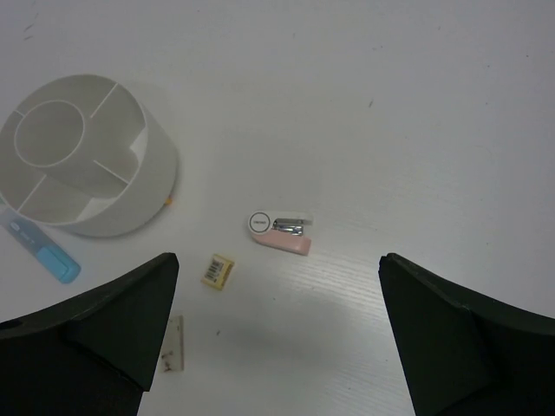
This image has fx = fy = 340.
Q: Checking: how far is the organiser near column 88, row 164 from my camera right now?
A: About 29.4 cm.
Q: Farther one, the tan block near column 217, row 269 or the surface at column 127, row 386?
A: The tan block near column 217, row 269.
Q: Please tell me the depth of the pink stapler near column 279, row 230 as seen from the camera.
A: About 34.5 cm.
Q: camera to the surface at column 167, row 49 distance pls
A: About 43.6 cm.
Q: I want to know how far the surface at column 303, row 85 is from the camera.
A: About 40.7 cm.
Q: closest to cam between the surface at column 88, row 64 and the surface at column 217, row 211?
A: The surface at column 217, row 211.
